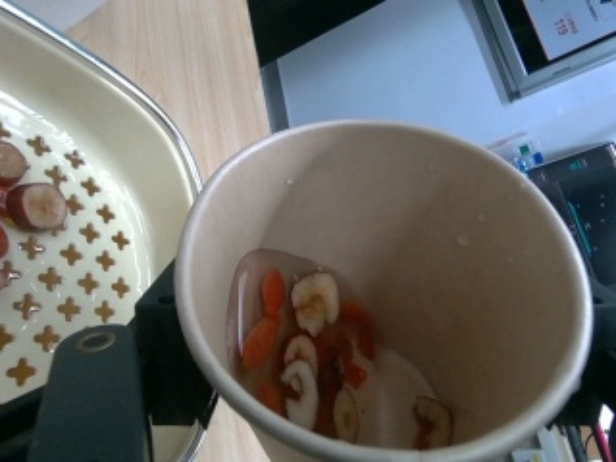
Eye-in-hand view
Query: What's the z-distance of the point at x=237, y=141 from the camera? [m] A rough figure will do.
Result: It's about 0.45 m away.
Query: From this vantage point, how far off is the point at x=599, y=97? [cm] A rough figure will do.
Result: About 122 cm.
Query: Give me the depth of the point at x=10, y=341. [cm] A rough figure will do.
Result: 12 cm.
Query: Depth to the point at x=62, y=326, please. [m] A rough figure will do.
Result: The depth is 0.13 m.
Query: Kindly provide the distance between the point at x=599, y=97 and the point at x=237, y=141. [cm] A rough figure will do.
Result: It's about 127 cm.
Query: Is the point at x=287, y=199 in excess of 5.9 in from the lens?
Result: no
